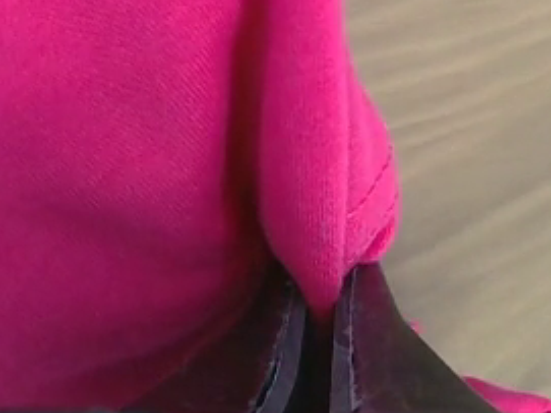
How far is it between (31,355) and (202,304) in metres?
0.029

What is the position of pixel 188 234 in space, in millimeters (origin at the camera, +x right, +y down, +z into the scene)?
(-15, 5, 141)

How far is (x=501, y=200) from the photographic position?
211mm

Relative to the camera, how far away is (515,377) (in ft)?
0.780

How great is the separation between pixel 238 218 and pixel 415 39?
0.216 feet

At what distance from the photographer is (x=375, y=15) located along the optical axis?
6.69 inches

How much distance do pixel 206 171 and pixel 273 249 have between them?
0.018m

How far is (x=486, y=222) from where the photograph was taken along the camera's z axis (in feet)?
0.690

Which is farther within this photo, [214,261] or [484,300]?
[484,300]

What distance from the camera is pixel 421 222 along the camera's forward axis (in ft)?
0.647

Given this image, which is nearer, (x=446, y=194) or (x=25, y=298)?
(x=25, y=298)

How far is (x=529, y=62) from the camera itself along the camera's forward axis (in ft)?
0.658

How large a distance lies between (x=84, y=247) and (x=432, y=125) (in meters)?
0.089

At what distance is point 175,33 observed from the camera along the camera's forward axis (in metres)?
0.131

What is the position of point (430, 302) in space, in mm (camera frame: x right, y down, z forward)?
(40, 25, 207)

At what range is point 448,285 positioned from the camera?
209mm

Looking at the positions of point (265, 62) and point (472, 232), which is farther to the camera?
point (472, 232)
